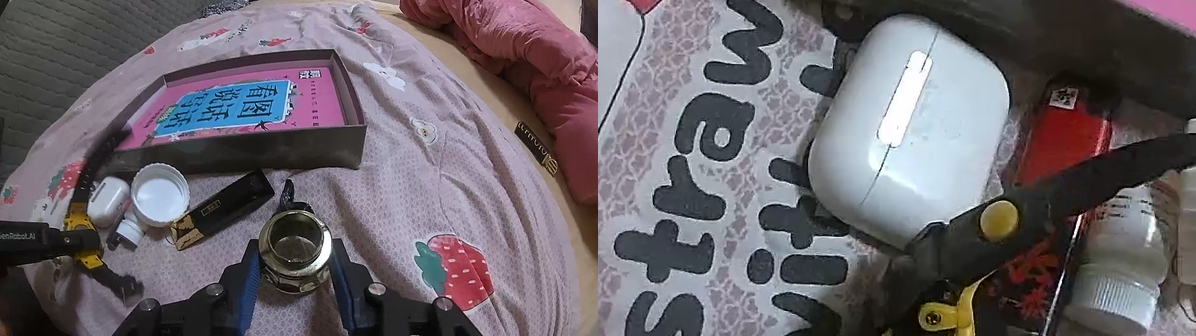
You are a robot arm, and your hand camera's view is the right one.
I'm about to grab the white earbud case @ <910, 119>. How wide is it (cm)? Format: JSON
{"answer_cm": 4.3}
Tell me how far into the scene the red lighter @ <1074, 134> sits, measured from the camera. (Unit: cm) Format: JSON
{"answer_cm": 15.8}
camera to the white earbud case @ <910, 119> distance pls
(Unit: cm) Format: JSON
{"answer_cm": 13.4}
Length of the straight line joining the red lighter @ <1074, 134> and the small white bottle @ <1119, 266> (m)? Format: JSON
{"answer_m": 0.040}
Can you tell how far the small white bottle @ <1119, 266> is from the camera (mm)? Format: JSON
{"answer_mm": 143}
